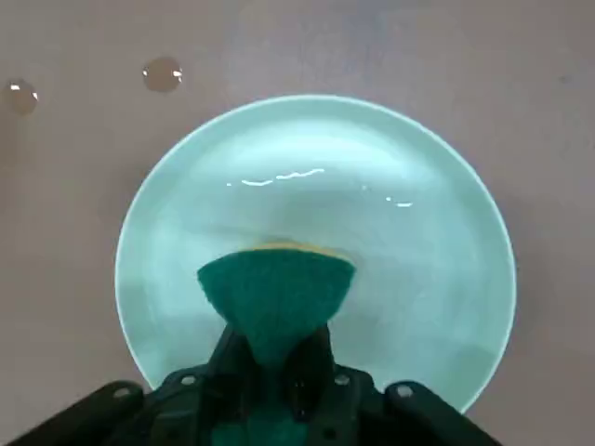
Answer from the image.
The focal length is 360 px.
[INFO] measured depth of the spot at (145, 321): 18 centimetres
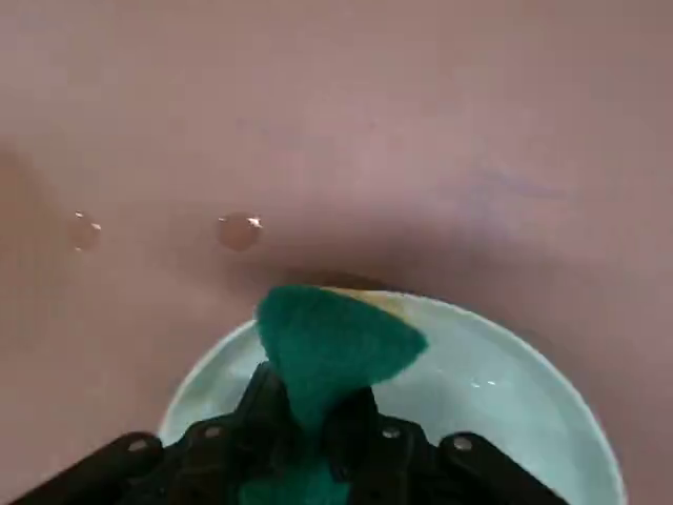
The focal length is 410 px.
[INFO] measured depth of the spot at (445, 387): 16 centimetres
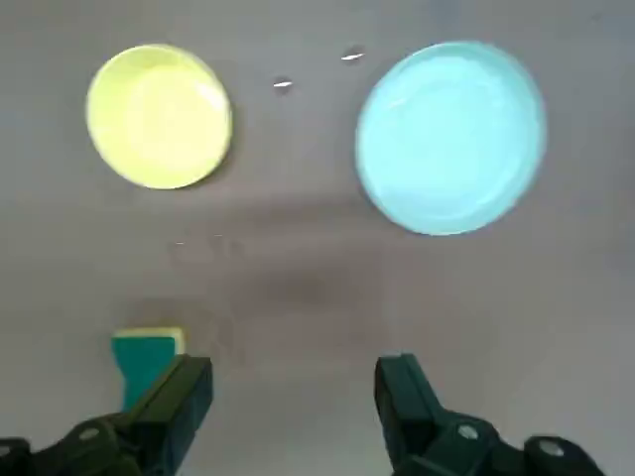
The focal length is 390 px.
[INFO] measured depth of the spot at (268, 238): 41 centimetres
